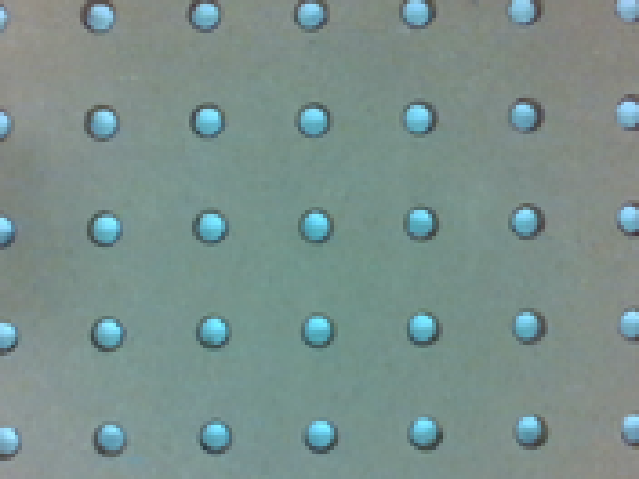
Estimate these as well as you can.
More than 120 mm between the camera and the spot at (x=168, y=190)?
Yes
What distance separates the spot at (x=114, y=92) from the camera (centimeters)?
26.7 cm
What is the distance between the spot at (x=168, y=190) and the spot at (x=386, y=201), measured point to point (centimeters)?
5.2 cm
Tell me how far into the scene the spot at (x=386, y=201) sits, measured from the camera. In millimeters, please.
269 mm
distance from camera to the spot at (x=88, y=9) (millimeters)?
268 mm
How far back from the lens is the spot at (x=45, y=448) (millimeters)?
265 mm
